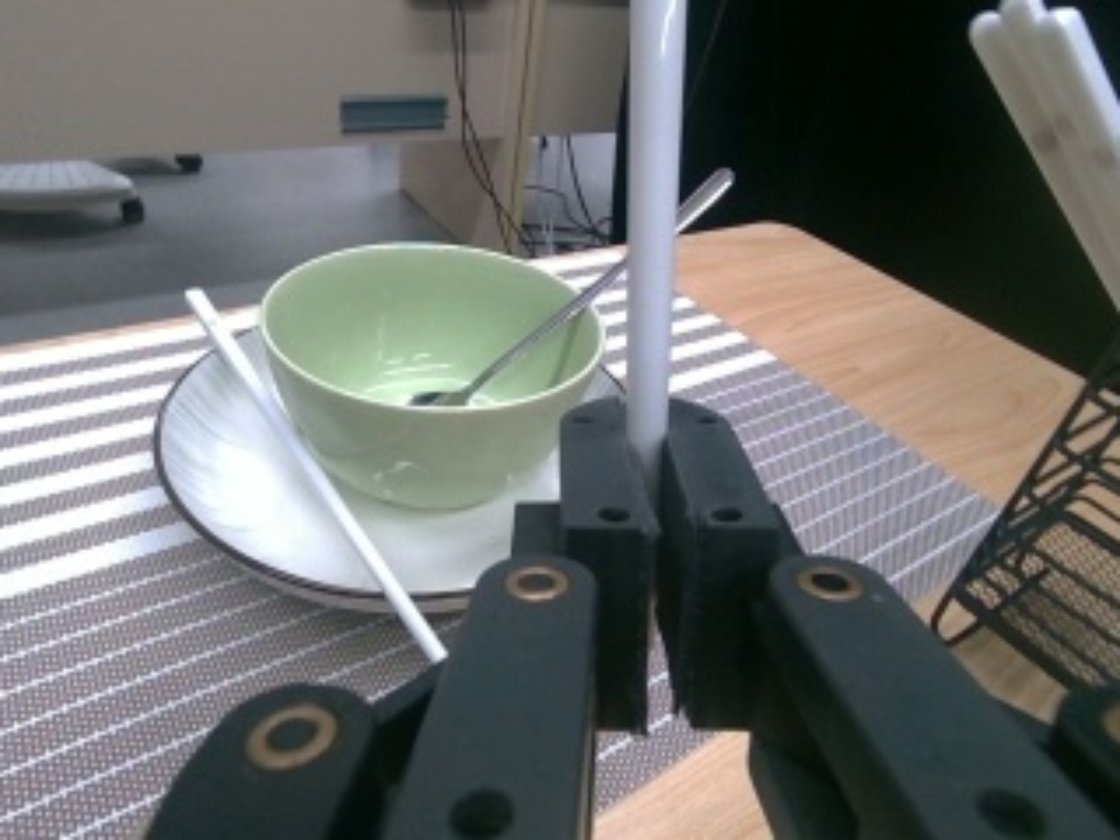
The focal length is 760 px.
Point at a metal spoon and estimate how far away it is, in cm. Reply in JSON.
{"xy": [512, 355], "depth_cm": 29.5}
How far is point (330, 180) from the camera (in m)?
2.046
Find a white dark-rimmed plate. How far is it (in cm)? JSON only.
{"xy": [232, 481], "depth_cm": 27.8}
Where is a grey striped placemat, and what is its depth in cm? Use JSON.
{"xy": [47, 638], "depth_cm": 22.8}
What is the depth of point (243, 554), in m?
0.224
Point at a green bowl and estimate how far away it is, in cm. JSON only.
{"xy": [393, 320], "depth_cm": 31.6}
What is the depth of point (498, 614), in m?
0.068
